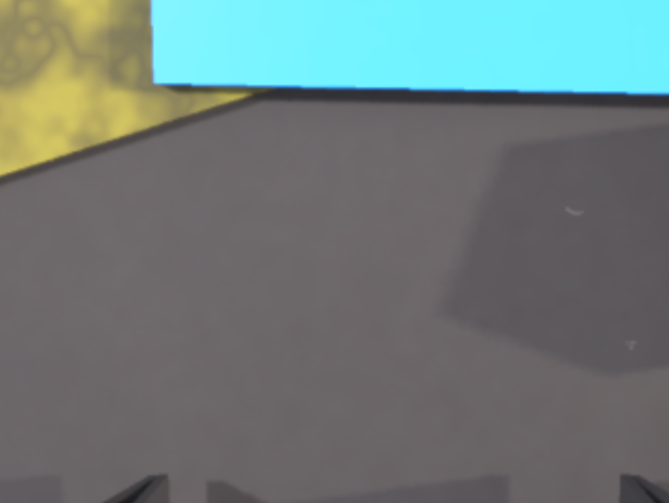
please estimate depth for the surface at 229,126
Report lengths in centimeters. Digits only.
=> 15.7
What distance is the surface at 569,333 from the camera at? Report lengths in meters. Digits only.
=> 0.157
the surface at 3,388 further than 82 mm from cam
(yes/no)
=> Yes
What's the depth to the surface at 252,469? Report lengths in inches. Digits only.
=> 6.4
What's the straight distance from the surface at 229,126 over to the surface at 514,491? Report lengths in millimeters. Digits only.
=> 74
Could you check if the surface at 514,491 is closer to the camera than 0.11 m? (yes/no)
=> No
